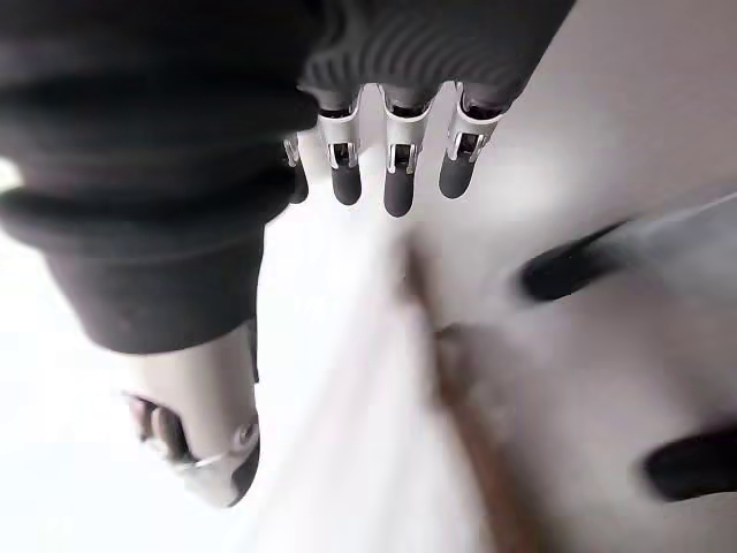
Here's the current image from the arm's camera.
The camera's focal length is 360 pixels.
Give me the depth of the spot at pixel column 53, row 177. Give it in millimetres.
54mm.
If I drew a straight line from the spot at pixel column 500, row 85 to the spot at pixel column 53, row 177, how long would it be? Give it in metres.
0.100m.
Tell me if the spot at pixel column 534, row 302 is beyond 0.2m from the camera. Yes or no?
Yes.
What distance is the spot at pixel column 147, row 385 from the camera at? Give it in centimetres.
7.5cm.
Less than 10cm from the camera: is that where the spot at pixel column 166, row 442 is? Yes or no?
Yes.
